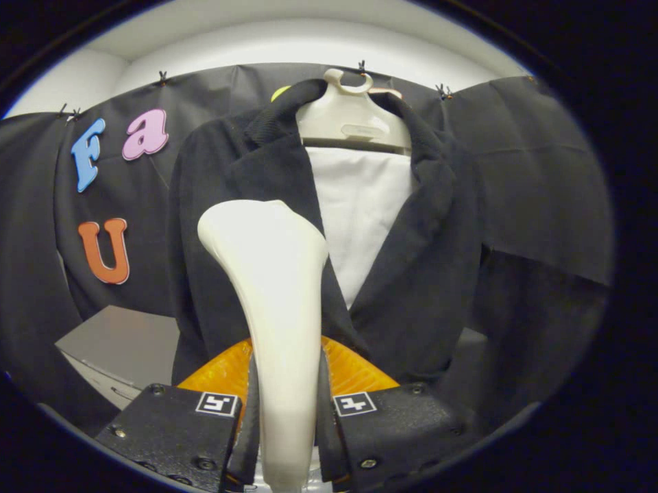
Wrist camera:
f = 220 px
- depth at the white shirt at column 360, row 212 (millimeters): 213
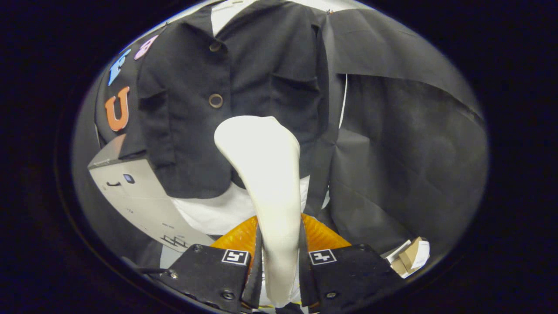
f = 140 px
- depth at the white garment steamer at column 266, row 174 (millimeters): 118
